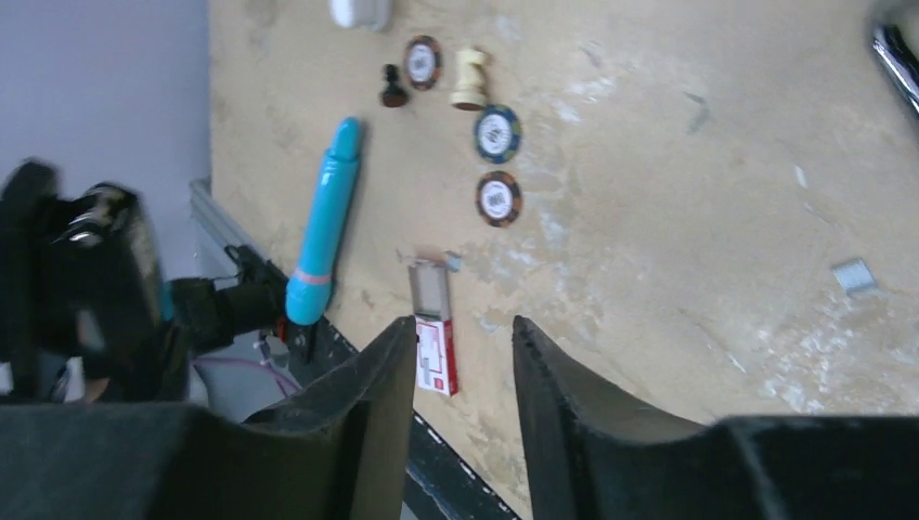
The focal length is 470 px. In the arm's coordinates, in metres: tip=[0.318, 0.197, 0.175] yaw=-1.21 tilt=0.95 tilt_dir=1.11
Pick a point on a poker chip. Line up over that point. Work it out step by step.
Poker chip: at (499, 199)
Going straight down, the gripper lands at: (662, 276)
Offset right in the image: about -0.115 m
Offset up in the image: about 0.040 m
Image right, in the arm's axes = (cos(yaw), sin(yaw)) = (cos(-1.21), sin(-1.21)) = (0.353, -0.936)
Image up, in the arm's axes = (-sin(yaw), cos(yaw)) = (0.936, 0.353)
Move = offset right * image right + offset up * image up = -0.115 * (0.353, -0.936) + 0.040 * (0.936, 0.353) = (-0.003, 0.122) m
New position = tip + move = (0.318, 0.197) + (-0.003, 0.122) = (0.315, 0.319) m
Distance to move = sqrt((-0.003)^2 + 0.122^2) = 0.122 m
Lined up before the move (within 0.02 m)? 0.122 >= 0.02, so no
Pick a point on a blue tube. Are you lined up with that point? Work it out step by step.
Blue tube: at (311, 278)
Going straight down, the gripper lands at: (662, 276)
Offset right in the image: about -0.344 m
Offset up in the image: about -0.045 m
Image right, in the arm's axes = (cos(yaw), sin(yaw)) = (cos(-1.21), sin(-1.21)) = (0.353, -0.936)
Image up, in the arm's axes = (-sin(yaw), cos(yaw)) = (0.936, 0.353)
Move = offset right * image right + offset up * image up = -0.344 * (0.353, -0.936) + (-0.045) * (0.936, 0.353) = (-0.164, 0.306) m
New position = tip + move = (0.318, 0.197) + (-0.164, 0.306) = (0.154, 0.503) m
Distance to move = sqrt((-0.164)^2 + 0.306^2) = 0.347 m
Lined up (within 0.02 m)? 0.347 >= 0.02, so no
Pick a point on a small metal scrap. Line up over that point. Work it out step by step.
Small metal scrap: at (856, 281)
Going straight down, the gripper lands at: (662, 276)
Offset right in the image: about 0.086 m
Offset up in the image: about 0.010 m
Image right, in the arm's axes = (cos(yaw), sin(yaw)) = (cos(-1.21), sin(-1.21)) = (0.353, -0.936)
Image up, in the arm's axes = (-sin(yaw), cos(yaw)) = (0.936, 0.353)
Move = offset right * image right + offset up * image up = 0.086 * (0.353, -0.936) + 0.010 * (0.936, 0.353) = (0.040, -0.077) m
New position = tip + move = (0.318, 0.197) + (0.040, -0.077) = (0.358, 0.120) m
Distance to move = sqrt(0.040^2 + (-0.077)^2) = 0.087 m
Lined up before the move (within 0.02 m)? 0.087 >= 0.02, so no
